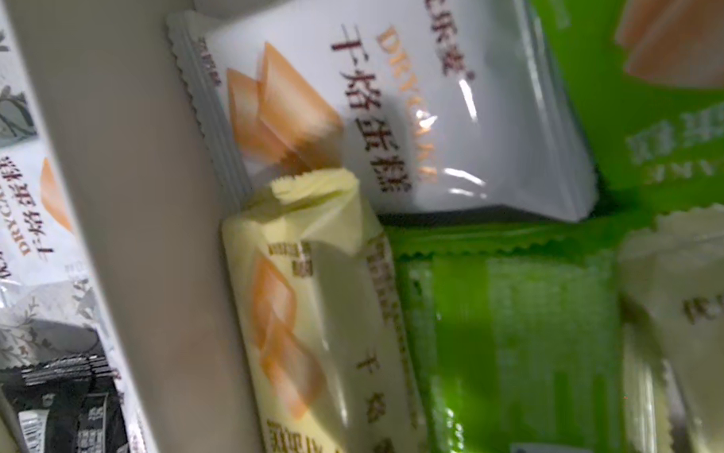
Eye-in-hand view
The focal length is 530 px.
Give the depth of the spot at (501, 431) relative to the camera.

about 11 cm

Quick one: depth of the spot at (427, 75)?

about 9 cm

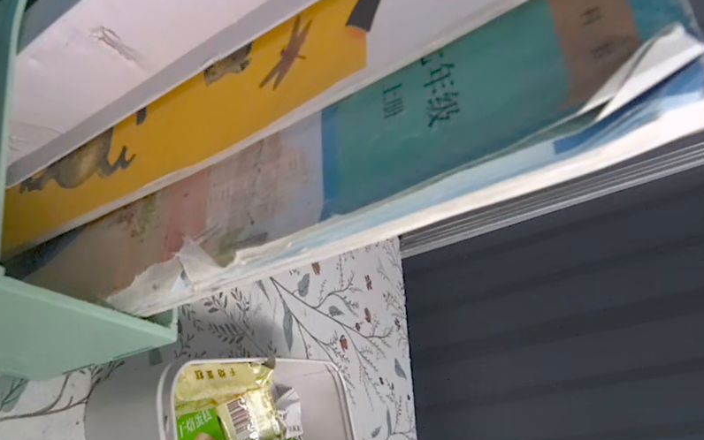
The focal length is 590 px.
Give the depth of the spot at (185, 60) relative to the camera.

about 22 cm

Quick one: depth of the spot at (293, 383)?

about 42 cm

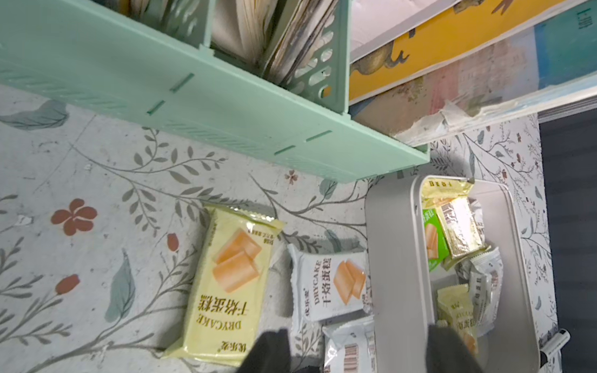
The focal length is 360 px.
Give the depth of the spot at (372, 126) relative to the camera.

about 25 cm

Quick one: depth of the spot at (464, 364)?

about 8 cm

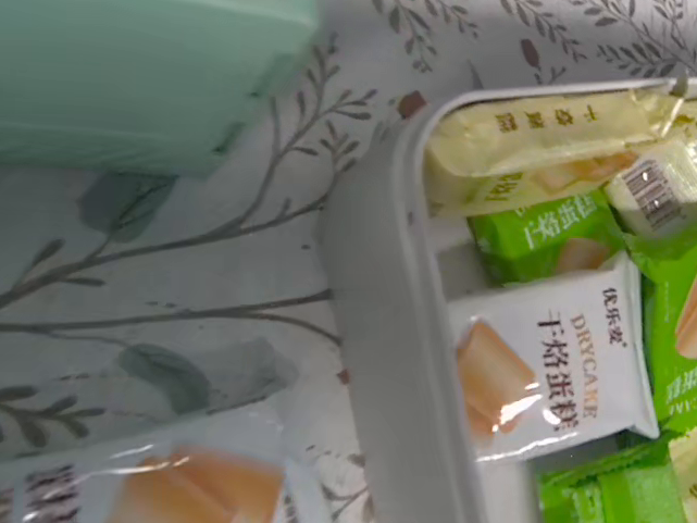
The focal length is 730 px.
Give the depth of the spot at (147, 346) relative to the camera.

about 20 cm

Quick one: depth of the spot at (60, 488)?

about 17 cm

